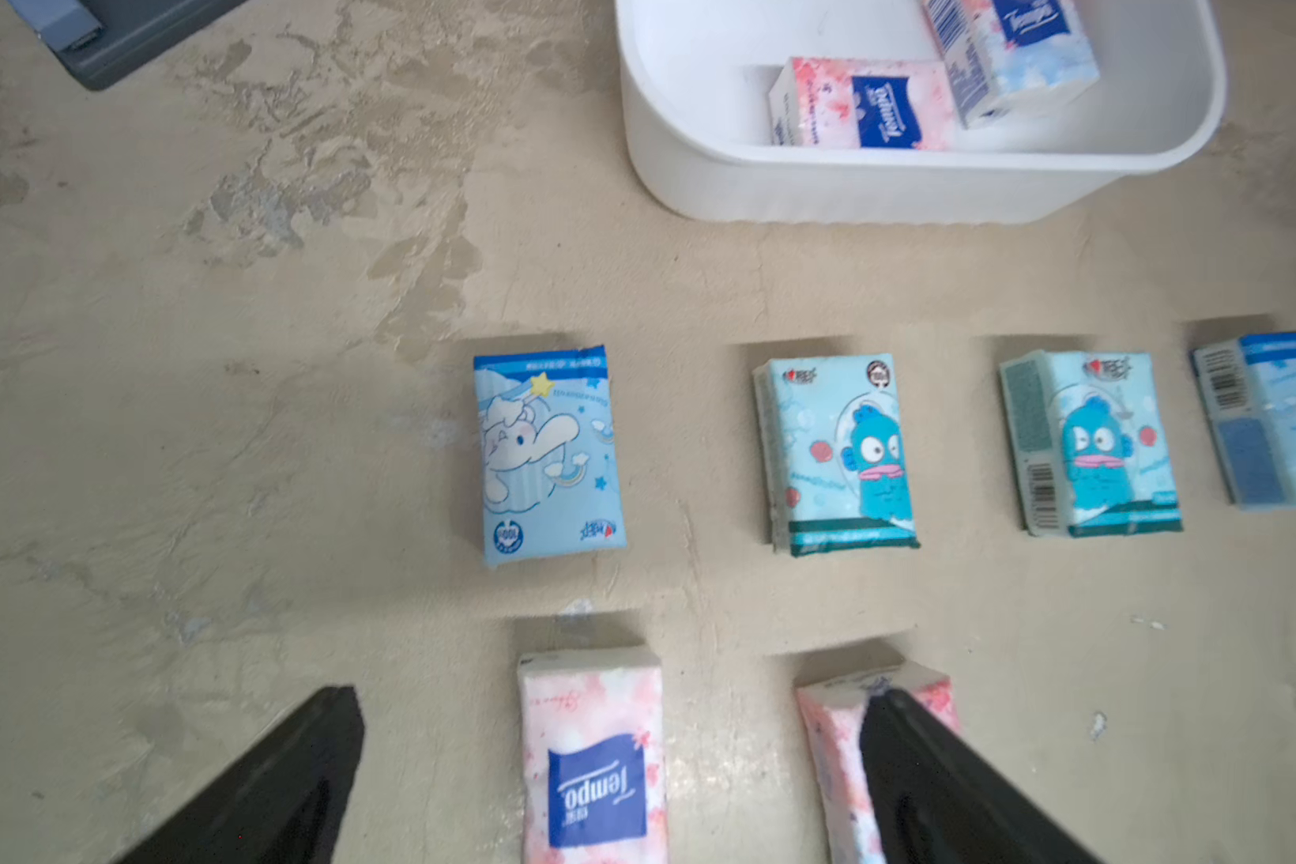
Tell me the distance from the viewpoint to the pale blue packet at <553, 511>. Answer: about 18.8 centimetres
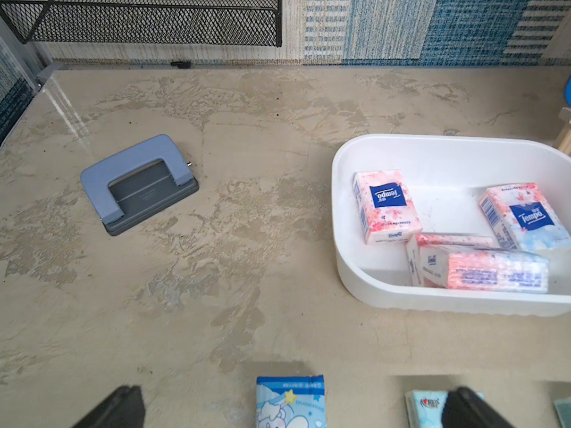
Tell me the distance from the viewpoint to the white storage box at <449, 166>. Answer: about 34.0 centimetres
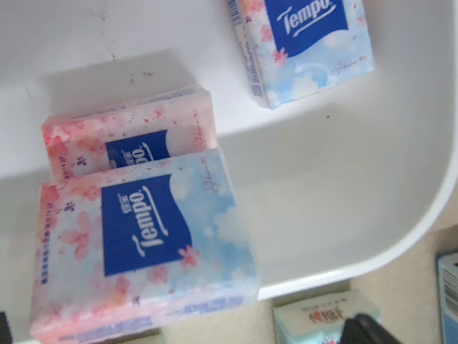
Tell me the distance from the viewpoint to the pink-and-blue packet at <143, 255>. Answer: about 11.6 centimetres
